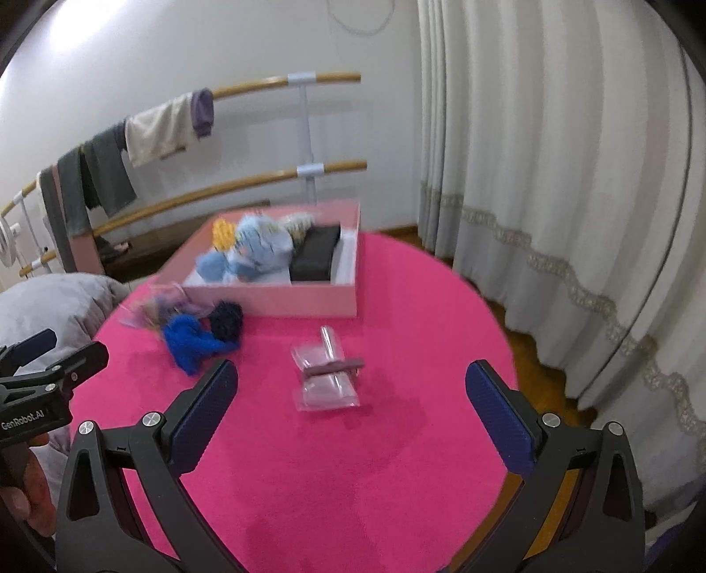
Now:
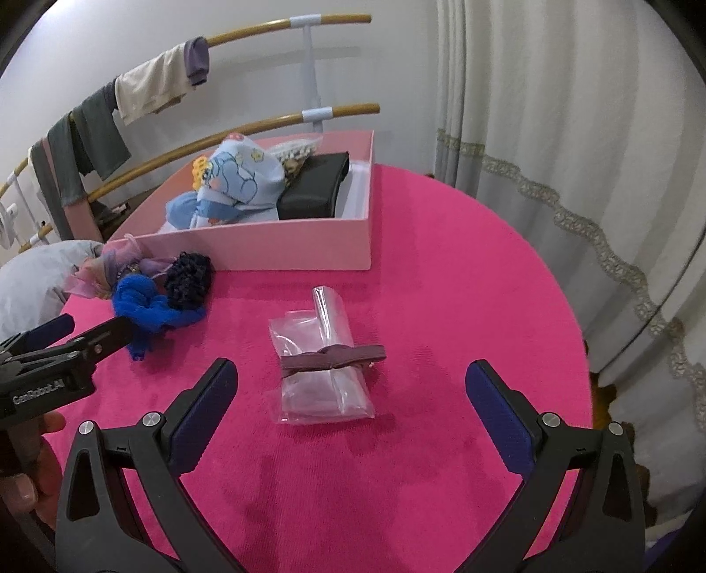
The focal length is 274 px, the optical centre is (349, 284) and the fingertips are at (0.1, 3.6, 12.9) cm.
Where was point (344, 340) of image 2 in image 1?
[341, 358]
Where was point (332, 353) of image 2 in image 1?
[333, 365]
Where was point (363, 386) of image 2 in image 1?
[353, 386]
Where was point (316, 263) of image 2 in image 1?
[319, 312]
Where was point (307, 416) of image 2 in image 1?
[318, 405]
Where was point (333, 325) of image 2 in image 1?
[334, 350]
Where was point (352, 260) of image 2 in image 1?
[344, 310]
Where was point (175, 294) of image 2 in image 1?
[222, 330]
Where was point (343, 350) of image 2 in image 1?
[340, 363]
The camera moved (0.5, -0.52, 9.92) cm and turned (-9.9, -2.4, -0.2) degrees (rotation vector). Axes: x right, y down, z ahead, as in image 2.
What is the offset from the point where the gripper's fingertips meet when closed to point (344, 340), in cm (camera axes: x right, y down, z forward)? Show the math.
In image 1: (341, 358)
Lens distortion: too large to triangulate
Depth by eye ≈ 14.0 cm
Right of the camera = (x - centre x) × depth / focal length = (344 - 349) × 14.0 / 274 = -0.3 cm
Down from the camera = (y - centre y) × depth / focal length = (340 - 284) × 14.0 / 274 = 2.9 cm
From the fingertips = (right, down, depth) - fingertips = (-0.3, 2.9, 14.0) - (0.1, 3.6, 12.9) = (-0.4, -0.7, 1.1) cm
Between the fingers? maybe
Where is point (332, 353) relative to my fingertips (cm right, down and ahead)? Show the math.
In image 1: (333, 365)
Lens distortion: too large to triangulate
Depth by eye ≈ 13.0 cm
Right of the camera ≈ -0.9 cm
Down from the camera ≈ 3.4 cm
From the fingertips = (right, down, depth) - fingertips = (-0.9, 3.4, 13.0) - (0.1, 3.6, 12.9) = (-1.0, -0.2, 0.1) cm
Between the fingers? yes
